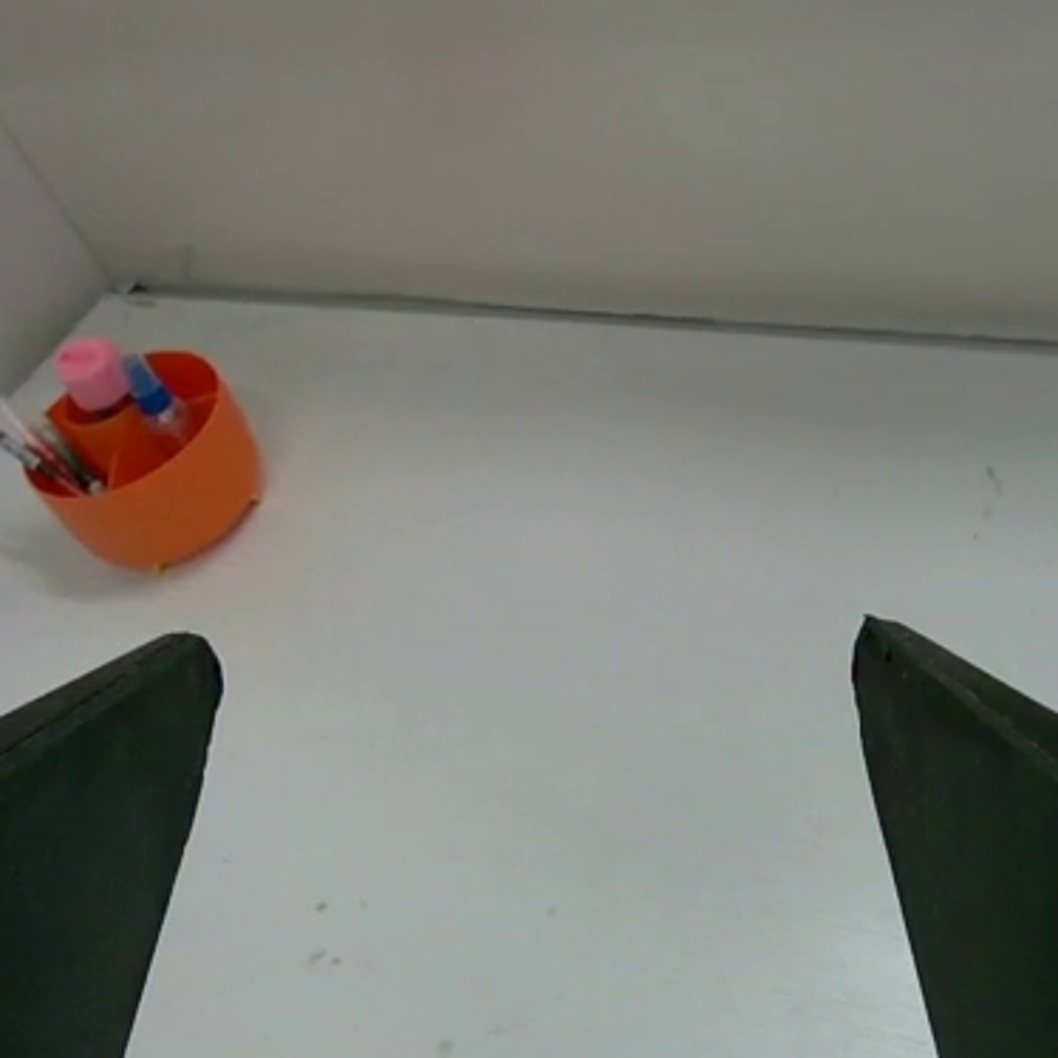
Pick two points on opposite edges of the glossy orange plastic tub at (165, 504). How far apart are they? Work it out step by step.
True size ≈ 14.1 cm
Opposite edges: (55, 514), (244, 417)
Size in the image = √((244 - 55)² + (514 - 417)²) = 212 px
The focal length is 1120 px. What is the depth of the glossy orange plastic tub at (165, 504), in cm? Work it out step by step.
Distance from the camera = focal length · true size / size in the image = 1120 · 14.1 / 212 = 74.5 cm
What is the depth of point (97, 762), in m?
0.113
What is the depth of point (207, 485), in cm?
76.9
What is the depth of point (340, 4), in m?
0.785
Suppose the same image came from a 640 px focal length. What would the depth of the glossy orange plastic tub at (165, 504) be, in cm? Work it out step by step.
Distance from the camera = focal length · true size / size in the image = 640 · 14.1 / 212 = 42.6 cm
